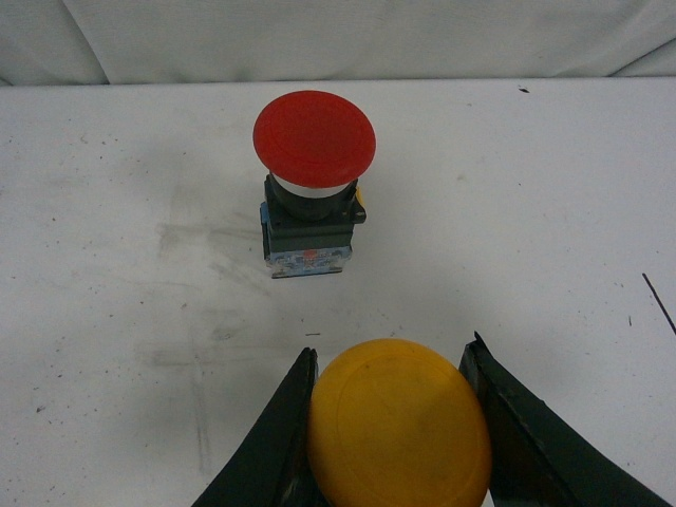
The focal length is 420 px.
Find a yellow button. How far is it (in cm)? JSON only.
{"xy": [397, 433], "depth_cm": 7.8}
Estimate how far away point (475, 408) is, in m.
0.084
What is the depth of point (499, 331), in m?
0.190
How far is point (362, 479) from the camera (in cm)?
7.3
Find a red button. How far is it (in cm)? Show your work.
Pixel: (313, 137)
Edges: (254, 139), (374, 139)
Size in pixels = 374 - 254 = 120 px
Actual size ~ 3.7 cm
Distance from the camera = focal length * actual size / size in pixels = 420 * 3.7 / 120 = 12.9 cm
